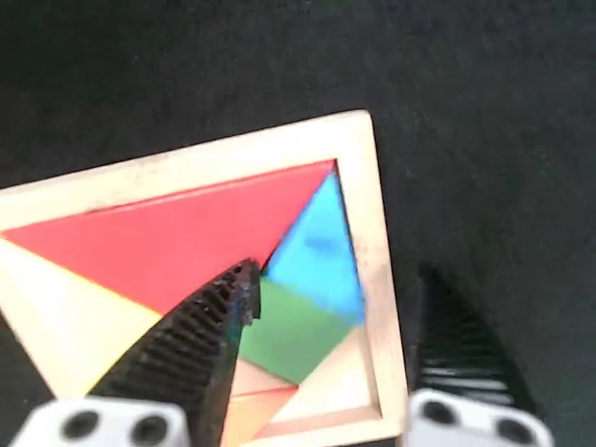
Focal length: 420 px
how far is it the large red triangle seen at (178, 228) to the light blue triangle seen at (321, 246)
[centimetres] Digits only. 4.3
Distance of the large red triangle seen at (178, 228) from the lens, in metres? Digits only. 0.125
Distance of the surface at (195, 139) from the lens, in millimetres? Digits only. 120
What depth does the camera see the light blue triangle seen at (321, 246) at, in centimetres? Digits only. 12.7
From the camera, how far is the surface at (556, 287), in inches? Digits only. 5.8
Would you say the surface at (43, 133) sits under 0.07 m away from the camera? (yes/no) No.
